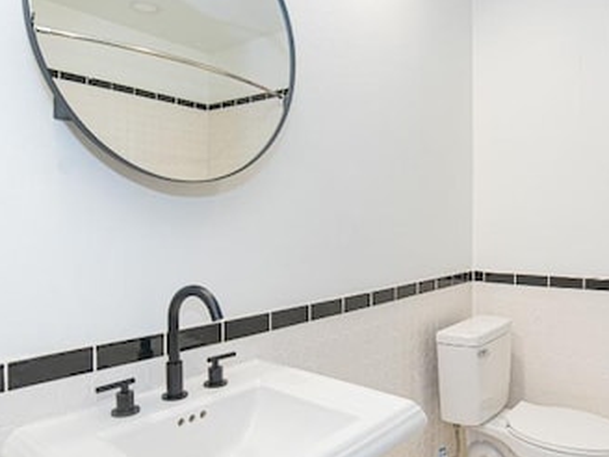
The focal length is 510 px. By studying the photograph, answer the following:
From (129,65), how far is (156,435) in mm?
774

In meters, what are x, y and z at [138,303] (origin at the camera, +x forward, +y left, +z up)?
(1.19, 0.35, -0.16)

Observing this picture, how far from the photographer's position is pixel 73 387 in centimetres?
109

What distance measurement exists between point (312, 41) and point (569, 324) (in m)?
1.61

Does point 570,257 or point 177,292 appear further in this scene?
point 570,257

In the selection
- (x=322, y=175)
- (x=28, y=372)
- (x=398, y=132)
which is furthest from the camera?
(x=398, y=132)

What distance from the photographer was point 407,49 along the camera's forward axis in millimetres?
1949

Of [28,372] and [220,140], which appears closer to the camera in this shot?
[28,372]

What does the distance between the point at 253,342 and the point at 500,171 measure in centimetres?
151

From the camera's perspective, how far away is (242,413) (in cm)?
121

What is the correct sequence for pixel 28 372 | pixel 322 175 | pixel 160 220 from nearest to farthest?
pixel 28 372
pixel 160 220
pixel 322 175

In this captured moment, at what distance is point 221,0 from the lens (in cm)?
134

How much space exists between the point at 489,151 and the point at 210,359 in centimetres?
170

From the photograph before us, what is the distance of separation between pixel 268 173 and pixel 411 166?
737 millimetres

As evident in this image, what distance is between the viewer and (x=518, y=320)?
226 cm

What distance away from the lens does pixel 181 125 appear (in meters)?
1.26

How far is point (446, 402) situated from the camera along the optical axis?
2.00 m

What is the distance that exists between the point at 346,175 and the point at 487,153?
1.02 metres

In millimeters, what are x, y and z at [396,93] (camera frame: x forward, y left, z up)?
(1885, -353, 509)

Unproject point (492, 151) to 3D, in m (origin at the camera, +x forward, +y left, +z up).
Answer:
(2.33, -0.91, 0.37)

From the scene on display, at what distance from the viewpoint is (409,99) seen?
1.95 meters

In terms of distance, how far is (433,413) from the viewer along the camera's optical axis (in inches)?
82.0

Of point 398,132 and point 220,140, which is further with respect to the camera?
point 398,132
